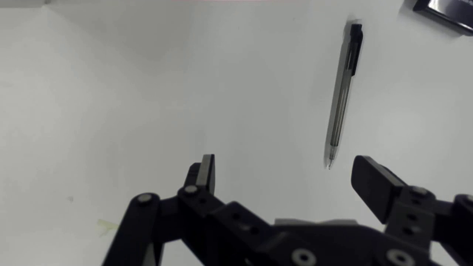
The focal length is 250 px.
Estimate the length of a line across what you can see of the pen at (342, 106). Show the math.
Actual size ≈ 14.2 cm
Endpoints: (332, 164), (358, 24)
Size in pixels = √((358 - 332)² + (164 - 24)²) = 142 px
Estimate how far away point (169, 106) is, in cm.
24.9
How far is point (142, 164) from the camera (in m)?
0.272
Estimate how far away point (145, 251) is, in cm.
7.8
